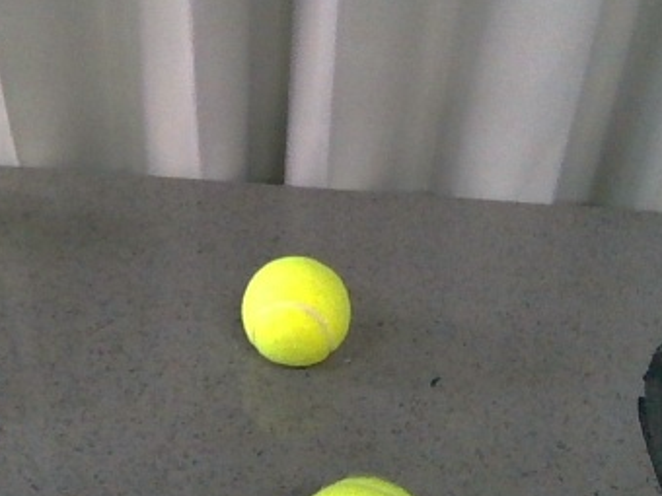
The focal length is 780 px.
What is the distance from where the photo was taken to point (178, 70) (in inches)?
24.22

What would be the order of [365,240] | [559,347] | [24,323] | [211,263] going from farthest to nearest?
[365,240] > [211,263] > [559,347] > [24,323]

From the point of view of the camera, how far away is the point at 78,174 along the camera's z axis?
66.7 cm

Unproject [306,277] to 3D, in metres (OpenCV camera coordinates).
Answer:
(-0.015, 0.017, 0.469)

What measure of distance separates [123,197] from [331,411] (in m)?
0.285

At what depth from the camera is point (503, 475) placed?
17.29 inches

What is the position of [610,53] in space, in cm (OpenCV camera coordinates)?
(22.3, -15.7, 63.8)

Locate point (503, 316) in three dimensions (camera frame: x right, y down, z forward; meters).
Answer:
(0.117, 0.046, 0.555)

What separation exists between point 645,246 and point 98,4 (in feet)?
1.578

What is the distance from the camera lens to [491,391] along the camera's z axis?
0.492 m

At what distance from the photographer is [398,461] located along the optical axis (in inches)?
17.27

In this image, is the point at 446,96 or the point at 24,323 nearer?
the point at 24,323

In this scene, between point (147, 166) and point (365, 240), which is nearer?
point (365, 240)

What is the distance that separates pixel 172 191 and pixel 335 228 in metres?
0.145

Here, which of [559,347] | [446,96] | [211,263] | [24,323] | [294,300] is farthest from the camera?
[446,96]

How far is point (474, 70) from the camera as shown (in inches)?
25.23

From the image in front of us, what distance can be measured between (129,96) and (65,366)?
0.907 ft

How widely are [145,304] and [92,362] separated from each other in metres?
0.064

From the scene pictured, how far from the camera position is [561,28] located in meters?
0.591

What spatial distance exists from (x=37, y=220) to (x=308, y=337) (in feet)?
0.879

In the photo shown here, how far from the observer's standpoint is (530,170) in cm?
67.7

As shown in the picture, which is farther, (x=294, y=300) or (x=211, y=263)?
(x=211, y=263)

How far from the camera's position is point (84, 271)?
0.551 metres
